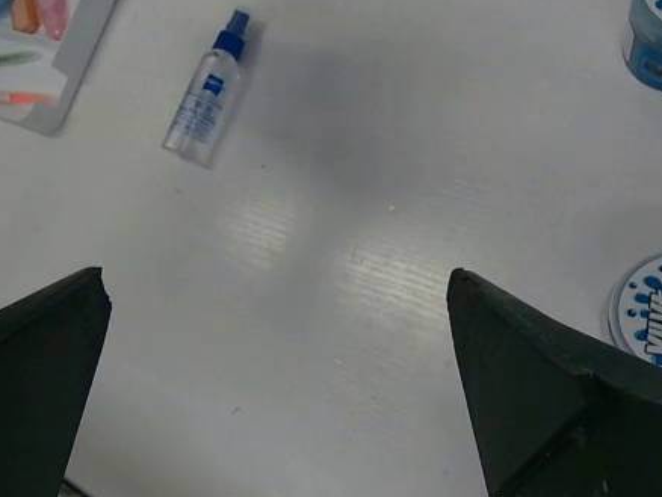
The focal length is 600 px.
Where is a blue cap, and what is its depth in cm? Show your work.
Location: (230, 41)
Edge pixels: (227, 52), (242, 13)
Apparent size = √((242 − 227)² + (52 − 13)²) = 42 px
True size ≈ 3.5 cm
Depth = focal length × true size ÷ apparent size = 600 × 3.5 ÷ 42 = 50.0 cm
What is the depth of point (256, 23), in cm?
49.2
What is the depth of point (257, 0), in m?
0.50
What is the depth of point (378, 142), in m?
0.42
